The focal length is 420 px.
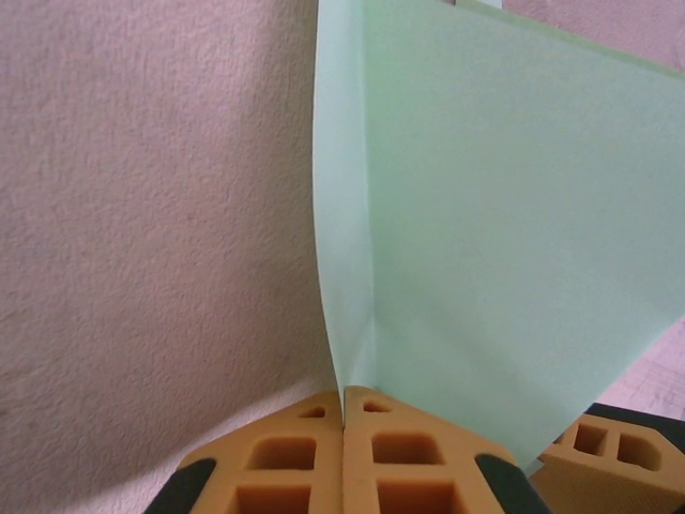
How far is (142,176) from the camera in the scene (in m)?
0.070

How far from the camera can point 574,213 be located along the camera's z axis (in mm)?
91

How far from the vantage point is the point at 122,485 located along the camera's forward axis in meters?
0.082

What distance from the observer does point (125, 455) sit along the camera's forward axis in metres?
0.081

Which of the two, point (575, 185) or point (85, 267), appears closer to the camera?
point (85, 267)

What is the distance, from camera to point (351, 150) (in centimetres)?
9.5

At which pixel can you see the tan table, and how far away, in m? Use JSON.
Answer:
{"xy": [138, 213], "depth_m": 0.071}

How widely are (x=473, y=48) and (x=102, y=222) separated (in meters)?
0.080

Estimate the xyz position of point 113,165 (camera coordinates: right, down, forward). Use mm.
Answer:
(-36, -14, 67)

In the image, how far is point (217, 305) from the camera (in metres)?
0.085

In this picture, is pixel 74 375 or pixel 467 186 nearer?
pixel 74 375

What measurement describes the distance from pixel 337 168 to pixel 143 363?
0.056m

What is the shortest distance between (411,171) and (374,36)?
3.0 centimetres

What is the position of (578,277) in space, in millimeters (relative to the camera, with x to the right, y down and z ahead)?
(54, 5, 92)

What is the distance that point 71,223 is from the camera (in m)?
0.065

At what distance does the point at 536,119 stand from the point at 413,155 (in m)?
0.027

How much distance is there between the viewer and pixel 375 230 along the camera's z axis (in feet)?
0.336
